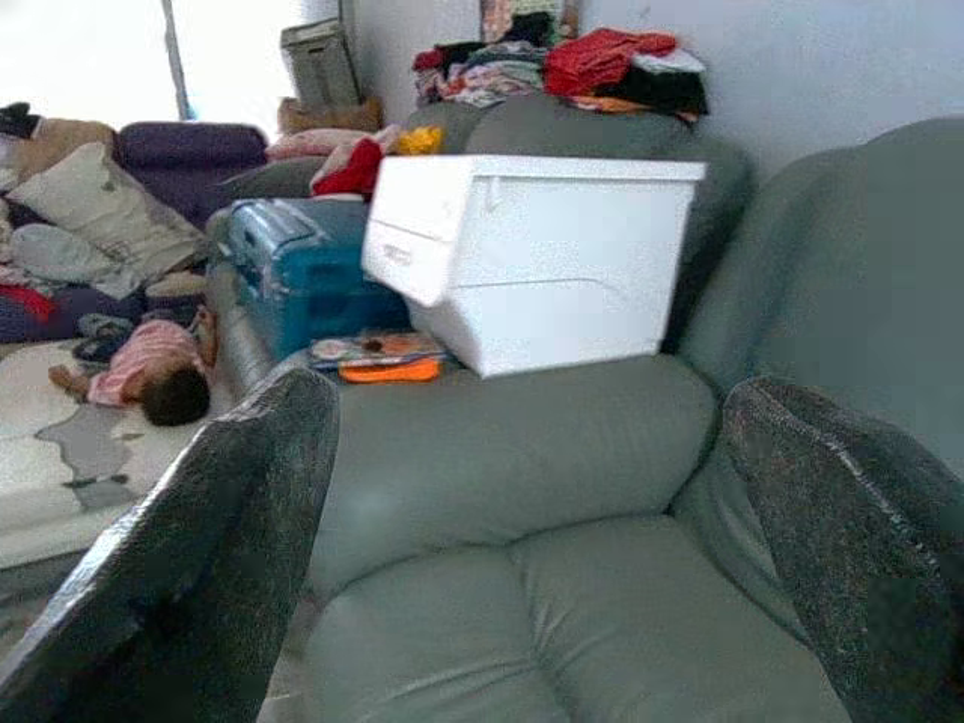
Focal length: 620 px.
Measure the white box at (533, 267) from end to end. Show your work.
Actual span ≈ 48.5 cm
Endpoints: (361, 262), (678, 272)
Span in pixels = √((678 - 361)² + (272 - 262)²) = 317 px
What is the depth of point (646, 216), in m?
0.845
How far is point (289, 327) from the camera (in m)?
1.026
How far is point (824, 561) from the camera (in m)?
0.076
